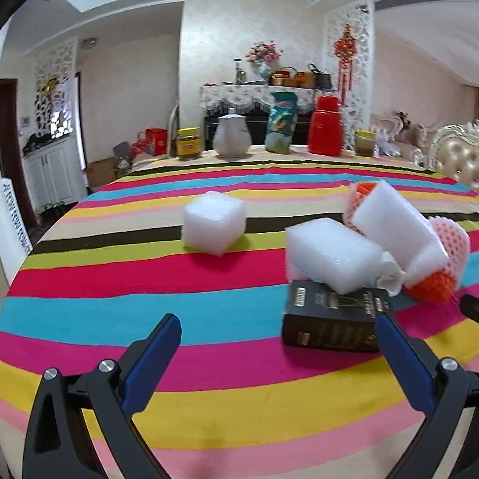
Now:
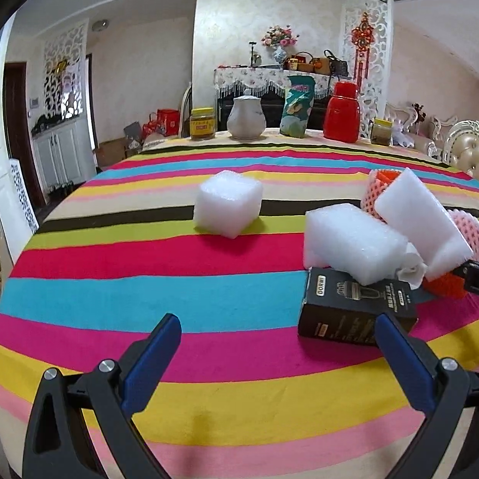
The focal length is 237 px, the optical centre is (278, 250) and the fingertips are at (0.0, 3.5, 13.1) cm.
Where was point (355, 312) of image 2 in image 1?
[334, 320]
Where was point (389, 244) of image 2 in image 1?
[364, 255]
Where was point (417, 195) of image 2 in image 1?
[391, 206]
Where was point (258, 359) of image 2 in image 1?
[244, 368]
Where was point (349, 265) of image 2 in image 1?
[326, 277]
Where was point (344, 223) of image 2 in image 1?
[321, 236]
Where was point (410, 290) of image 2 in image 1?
[389, 297]
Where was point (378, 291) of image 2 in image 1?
[355, 299]
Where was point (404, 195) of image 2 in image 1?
[379, 206]
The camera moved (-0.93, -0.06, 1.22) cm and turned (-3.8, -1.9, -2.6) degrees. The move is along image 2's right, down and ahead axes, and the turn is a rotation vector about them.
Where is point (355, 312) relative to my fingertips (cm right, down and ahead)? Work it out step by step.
Same point in image 1: (334, 320)
Lens distortion: too large to triangulate
Estimated depth ≈ 14.8 cm
Right of the camera ≈ 5.1 cm
Down from the camera ≈ 4.2 cm
Offset = (right, down, depth) - fingertips = (5.1, 4.2, 14.8) - (0.0, 3.5, 13.1) = (5.1, 0.7, 1.7) cm
Between the fingers? no
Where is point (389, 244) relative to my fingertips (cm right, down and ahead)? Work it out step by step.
Same point in image 1: (364, 255)
Lens distortion: too large to triangulate
Estimated depth ≈ 16.3 cm
Right of the camera ≈ 8.3 cm
Down from the camera ≈ -0.4 cm
Offset = (right, down, depth) - fingertips = (8.3, -0.4, 16.3) - (0.0, 3.5, 13.1) = (8.3, -3.9, 3.2) cm
Between the fingers? no
